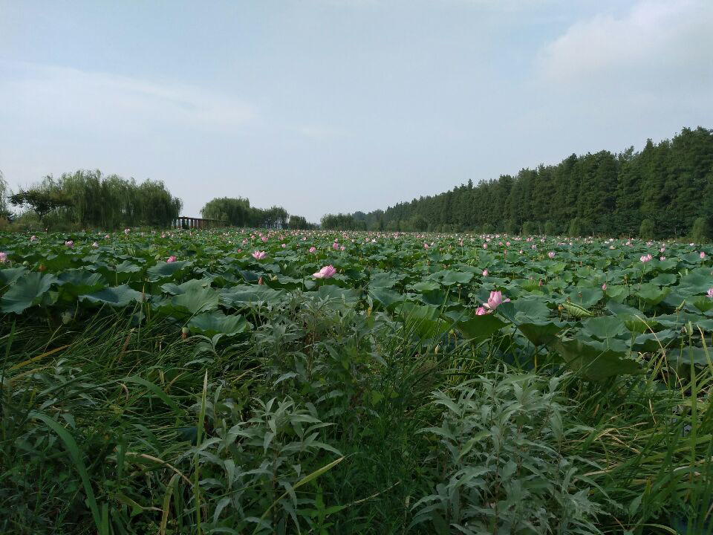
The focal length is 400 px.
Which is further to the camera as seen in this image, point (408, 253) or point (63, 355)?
point (408, 253)

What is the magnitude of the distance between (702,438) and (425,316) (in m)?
1.27

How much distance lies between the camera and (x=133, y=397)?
5.62ft

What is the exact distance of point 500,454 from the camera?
1.18 metres

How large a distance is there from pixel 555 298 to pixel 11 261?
6.01 m

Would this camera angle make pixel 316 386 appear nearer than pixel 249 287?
Yes

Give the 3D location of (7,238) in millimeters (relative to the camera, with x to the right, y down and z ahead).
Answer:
(-7753, -652, 8914)

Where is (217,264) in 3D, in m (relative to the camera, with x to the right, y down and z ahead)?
(-1.66, -0.03, 4.78)

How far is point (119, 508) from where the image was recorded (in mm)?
1233

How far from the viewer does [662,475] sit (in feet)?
4.26

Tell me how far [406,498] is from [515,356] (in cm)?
123

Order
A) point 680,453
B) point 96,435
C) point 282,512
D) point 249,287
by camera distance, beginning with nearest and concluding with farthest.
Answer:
point 282,512 → point 96,435 → point 680,453 → point 249,287

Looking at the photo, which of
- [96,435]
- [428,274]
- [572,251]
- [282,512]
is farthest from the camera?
[572,251]

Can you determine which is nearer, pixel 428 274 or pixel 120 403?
pixel 120 403

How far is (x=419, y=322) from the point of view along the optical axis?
2.20 metres

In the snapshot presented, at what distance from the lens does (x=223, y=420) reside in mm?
1198

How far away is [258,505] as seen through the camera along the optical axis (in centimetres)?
112

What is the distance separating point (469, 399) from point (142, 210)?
109 feet

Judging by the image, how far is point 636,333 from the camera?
2.30 metres

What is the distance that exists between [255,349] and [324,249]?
657cm

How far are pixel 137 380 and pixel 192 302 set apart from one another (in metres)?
1.07

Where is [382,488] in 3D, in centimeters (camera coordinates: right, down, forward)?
(8, 67, 122)

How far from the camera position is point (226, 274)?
3.73m
